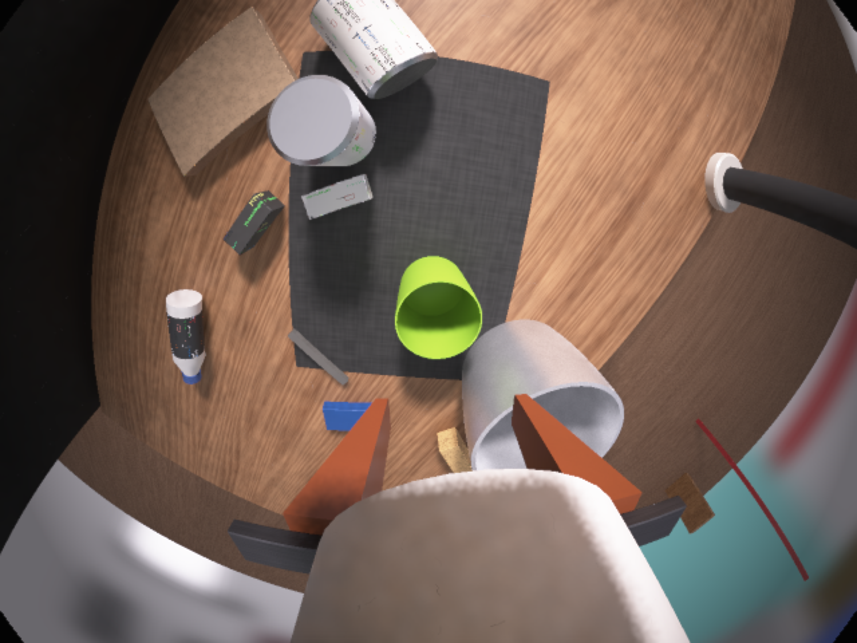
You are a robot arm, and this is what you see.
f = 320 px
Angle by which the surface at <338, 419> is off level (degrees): 0°
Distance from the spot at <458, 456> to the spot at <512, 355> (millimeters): 212 millimeters
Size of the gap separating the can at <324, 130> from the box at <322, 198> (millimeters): 14 millimeters
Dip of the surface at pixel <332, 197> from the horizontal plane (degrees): 0°
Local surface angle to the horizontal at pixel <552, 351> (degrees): 87°
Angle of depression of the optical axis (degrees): 63°
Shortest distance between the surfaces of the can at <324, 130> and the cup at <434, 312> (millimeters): 120 millimeters
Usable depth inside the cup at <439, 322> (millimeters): 85 millimeters
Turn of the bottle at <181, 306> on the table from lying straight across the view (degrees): 73°
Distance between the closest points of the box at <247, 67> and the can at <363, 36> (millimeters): 42 millimeters
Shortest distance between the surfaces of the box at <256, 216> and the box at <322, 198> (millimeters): 29 millimeters
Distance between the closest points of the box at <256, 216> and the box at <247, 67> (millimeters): 74 millimeters
